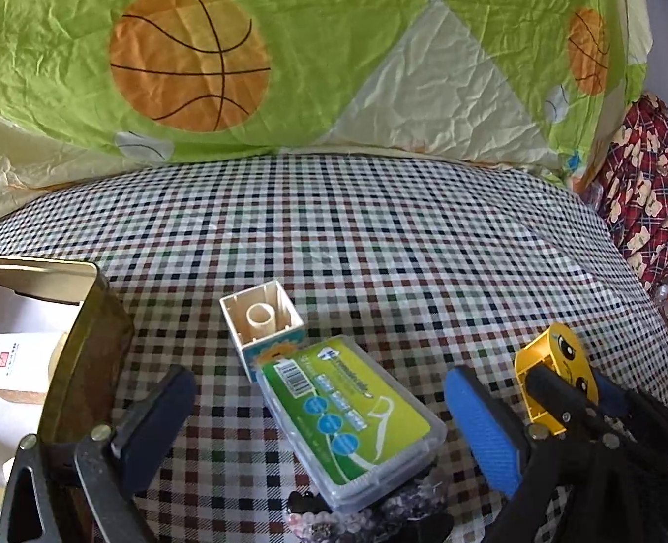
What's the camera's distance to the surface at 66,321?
14.4 centimetres or so.
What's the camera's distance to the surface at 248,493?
10.9 centimetres or so.
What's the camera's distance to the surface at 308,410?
10.8 centimetres or so.
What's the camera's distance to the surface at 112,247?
20.8 centimetres or so.
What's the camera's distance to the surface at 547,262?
25.9 centimetres or so.
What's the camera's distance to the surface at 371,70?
25.4 centimetres or so.
